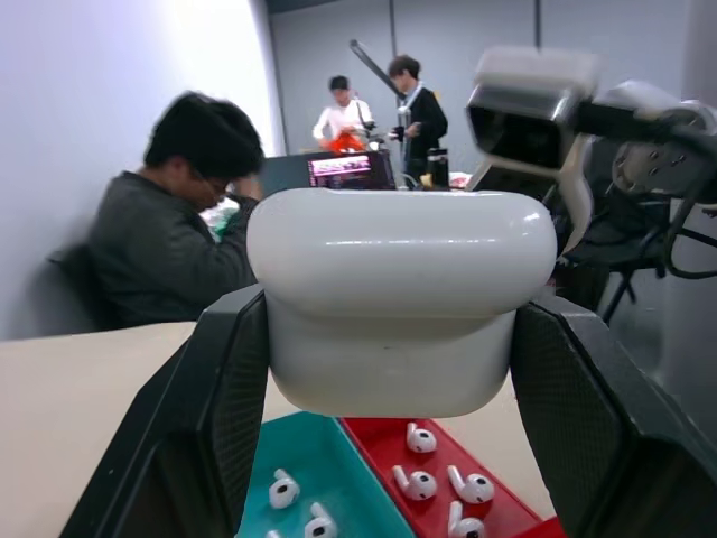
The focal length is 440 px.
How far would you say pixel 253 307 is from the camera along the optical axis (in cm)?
8.6

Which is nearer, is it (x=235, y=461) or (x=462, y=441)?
(x=235, y=461)

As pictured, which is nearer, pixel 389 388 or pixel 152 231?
pixel 389 388

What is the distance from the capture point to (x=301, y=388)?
0.305ft

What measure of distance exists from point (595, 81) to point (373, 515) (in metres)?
0.26

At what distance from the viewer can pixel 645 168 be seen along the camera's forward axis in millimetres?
246

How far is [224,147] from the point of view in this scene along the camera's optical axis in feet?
2.93

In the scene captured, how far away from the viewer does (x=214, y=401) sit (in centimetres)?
6.3

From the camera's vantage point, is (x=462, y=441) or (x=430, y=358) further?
(x=462, y=441)

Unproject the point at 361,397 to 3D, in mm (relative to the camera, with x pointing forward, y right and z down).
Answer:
(92, 0, 26)

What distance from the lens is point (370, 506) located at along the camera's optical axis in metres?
0.28

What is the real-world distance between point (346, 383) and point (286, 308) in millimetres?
20

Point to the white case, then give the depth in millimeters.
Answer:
(397,296), 79 millimeters

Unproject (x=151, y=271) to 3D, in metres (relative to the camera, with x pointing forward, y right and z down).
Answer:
(0.839, -0.392, 0.004)

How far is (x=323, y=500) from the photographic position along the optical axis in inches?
11.72

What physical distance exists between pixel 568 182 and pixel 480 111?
5.4 cm

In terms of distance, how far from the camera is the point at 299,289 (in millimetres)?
80
